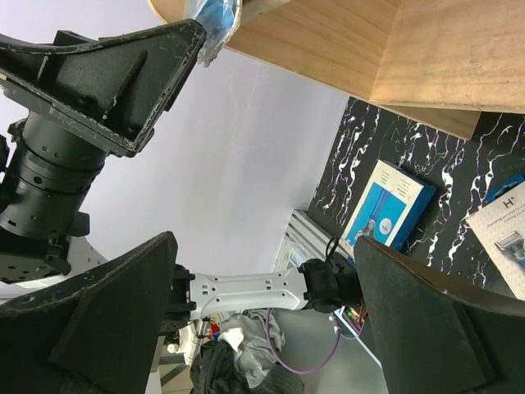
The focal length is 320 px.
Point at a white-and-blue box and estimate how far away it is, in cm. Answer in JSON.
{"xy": [392, 203], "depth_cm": 55.8}
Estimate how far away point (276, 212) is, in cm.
88.1
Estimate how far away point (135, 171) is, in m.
0.70
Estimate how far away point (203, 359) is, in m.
0.81
